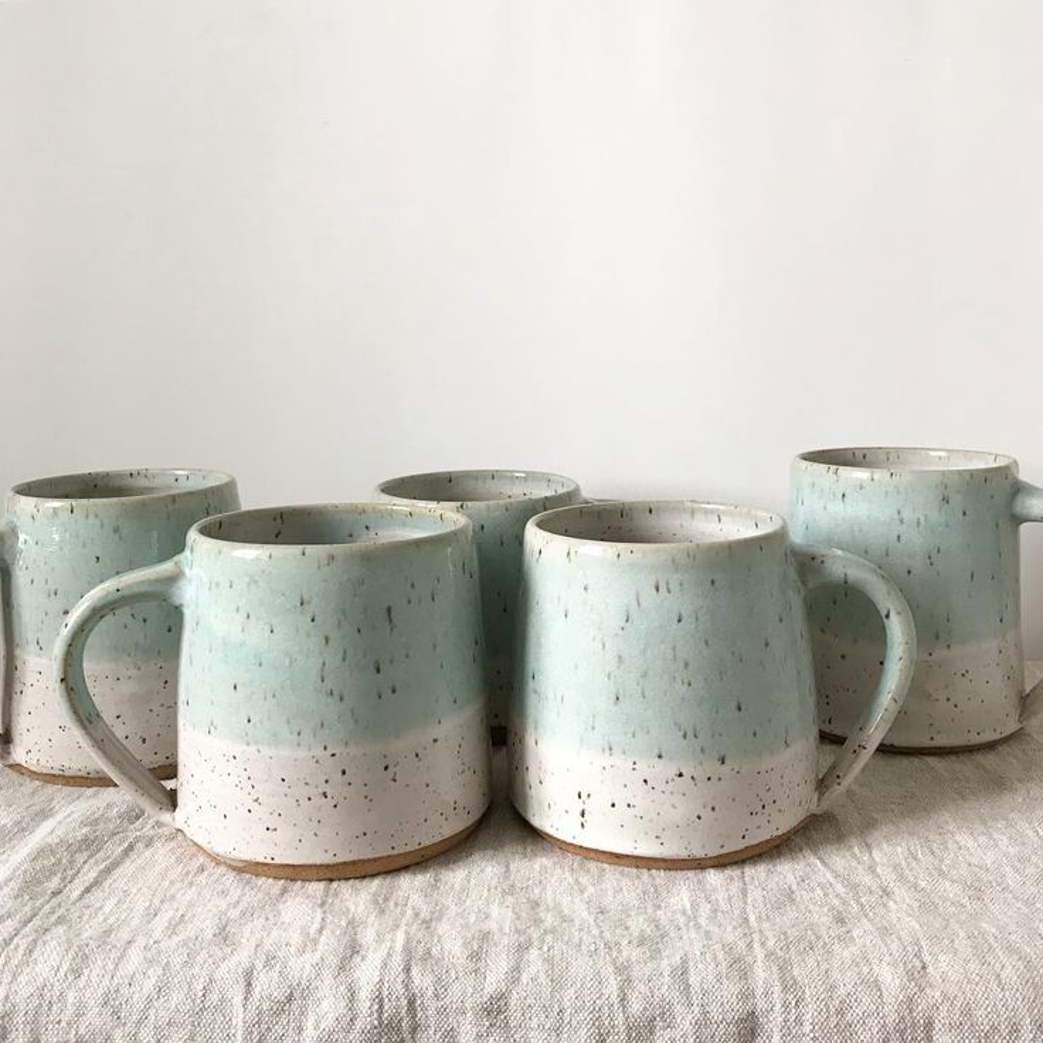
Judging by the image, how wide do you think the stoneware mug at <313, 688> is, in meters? Roughly 0.123 m
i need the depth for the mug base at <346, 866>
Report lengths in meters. Roughly 0.498 m
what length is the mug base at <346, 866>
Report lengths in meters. Roughly 0.082 m
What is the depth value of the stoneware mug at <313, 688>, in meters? Roughly 0.487 m
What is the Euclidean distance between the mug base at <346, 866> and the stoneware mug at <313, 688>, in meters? Roughly 0.055 m
